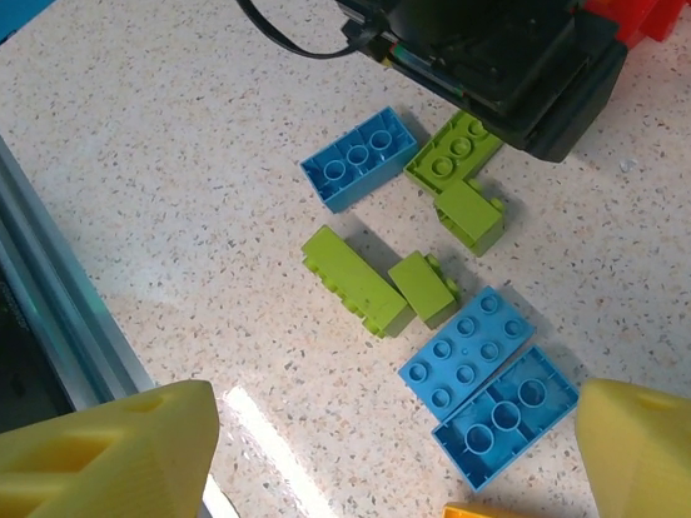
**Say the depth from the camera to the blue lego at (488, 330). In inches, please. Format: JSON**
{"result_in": 9.4}

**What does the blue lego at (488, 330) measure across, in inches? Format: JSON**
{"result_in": 1.2}

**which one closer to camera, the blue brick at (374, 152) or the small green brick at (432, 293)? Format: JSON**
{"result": "small green brick"}

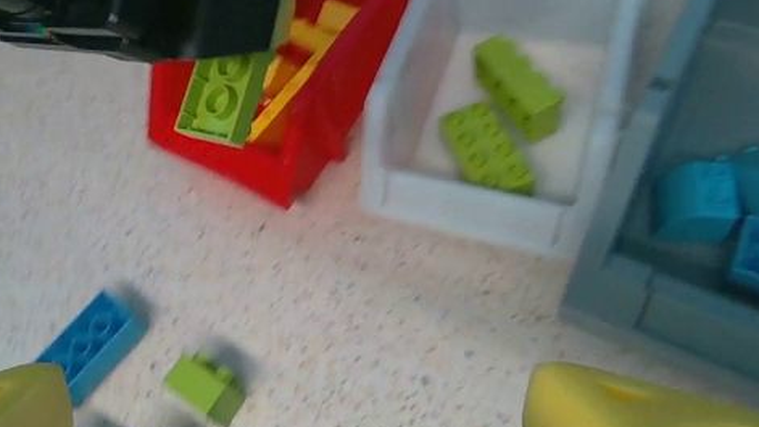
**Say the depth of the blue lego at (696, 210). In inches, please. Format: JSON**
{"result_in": 12.0}

